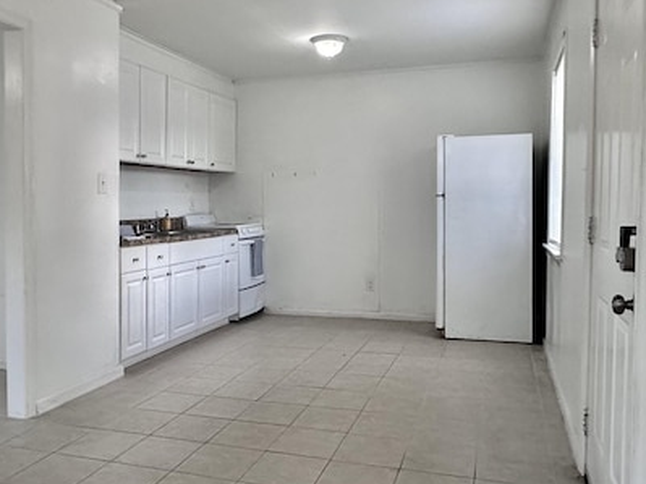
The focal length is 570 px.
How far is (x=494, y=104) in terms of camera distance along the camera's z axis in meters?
5.37

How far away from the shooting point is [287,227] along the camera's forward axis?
6.03m

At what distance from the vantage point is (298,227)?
599 cm

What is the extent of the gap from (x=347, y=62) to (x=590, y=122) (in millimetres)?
3247

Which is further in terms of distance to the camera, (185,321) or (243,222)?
(243,222)

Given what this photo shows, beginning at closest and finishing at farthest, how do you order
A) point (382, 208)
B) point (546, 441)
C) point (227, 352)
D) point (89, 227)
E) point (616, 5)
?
point (616, 5)
point (546, 441)
point (89, 227)
point (227, 352)
point (382, 208)

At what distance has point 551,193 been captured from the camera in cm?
442

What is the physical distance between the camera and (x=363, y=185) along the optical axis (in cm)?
578

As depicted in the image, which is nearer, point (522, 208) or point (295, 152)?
point (522, 208)

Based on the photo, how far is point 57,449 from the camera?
2737 mm

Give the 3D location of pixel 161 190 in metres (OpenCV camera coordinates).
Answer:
(-1.55, -0.50, 5.39)

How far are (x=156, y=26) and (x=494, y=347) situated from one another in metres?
3.65

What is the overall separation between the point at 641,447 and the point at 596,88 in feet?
4.64

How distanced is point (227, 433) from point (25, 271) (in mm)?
1393

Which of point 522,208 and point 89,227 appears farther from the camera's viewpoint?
point 522,208

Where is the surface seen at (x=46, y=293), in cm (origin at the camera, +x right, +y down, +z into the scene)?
(-156, 29, 318)

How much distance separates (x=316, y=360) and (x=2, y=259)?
7.86 feet

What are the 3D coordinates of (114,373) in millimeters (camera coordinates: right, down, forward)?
(-1387, 864, 3779)

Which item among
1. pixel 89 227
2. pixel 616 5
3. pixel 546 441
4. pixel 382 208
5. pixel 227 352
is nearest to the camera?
pixel 616 5

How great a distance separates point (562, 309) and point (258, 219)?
355cm

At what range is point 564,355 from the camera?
323cm

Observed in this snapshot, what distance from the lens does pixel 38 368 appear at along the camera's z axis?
3147mm

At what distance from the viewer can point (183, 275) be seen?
462cm
